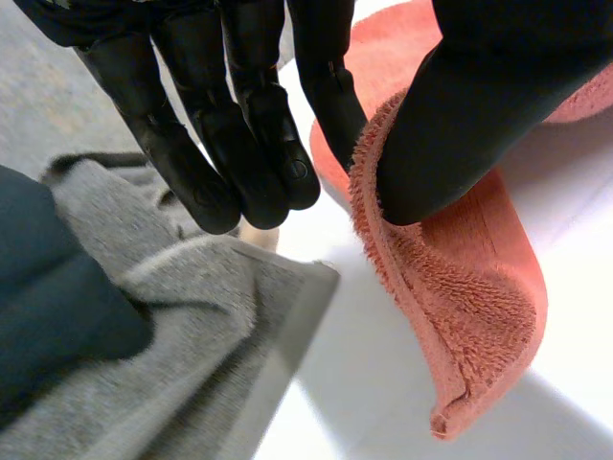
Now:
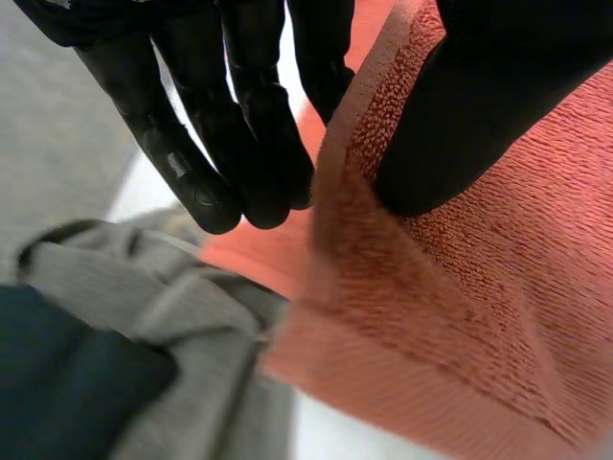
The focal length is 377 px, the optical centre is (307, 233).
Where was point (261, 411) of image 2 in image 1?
[218, 427]
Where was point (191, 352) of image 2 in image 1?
[171, 323]
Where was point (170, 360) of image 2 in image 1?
[147, 324]
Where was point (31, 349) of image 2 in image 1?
[11, 247]
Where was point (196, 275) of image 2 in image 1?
[213, 242]
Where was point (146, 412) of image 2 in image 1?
[92, 368]
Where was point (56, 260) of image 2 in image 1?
[89, 177]
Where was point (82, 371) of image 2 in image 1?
[44, 291]
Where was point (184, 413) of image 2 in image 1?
[132, 389]
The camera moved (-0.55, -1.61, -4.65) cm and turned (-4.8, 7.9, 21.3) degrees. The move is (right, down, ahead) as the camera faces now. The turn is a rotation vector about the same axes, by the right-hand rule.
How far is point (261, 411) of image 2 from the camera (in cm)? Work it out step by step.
In image 1: (218, 427)
Lens distortion: small
With the camera's turn undone = (218, 427) rotated by (4.8, -7.9, -21.3) degrees = (239, 422)
Parallax in x = 239 - 261 = -22 px
Pixels from centre = 239 - 307 = -68 px
Depth = (focal length · move right - pixels from centre · move ahead) / parallax = (377 · (-0.55) - (-68) · (-4.65)) / (-22) = (-207.35 - 316.2) / (-22) = -523.55 / (-22) = 23.8 cm
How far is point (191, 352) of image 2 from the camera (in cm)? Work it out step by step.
In image 1: (171, 323)
Lens distortion: small
With the camera's turn undone = (171, 323) rotated by (4.8, -7.9, -21.3) degrees = (153, 349)
Parallax in x = 153 - 191 = -38 px
Pixels from centre = 153 - 307 = -154 px
Depth = (focal length · move right - pixels from centre · move ahead) / parallax = (377 · (-0.55) - (-154) · (-4.65)) / (-38) = (-207.35 - 716.1) / (-38) = -923.45 / (-38) = 24.3 cm
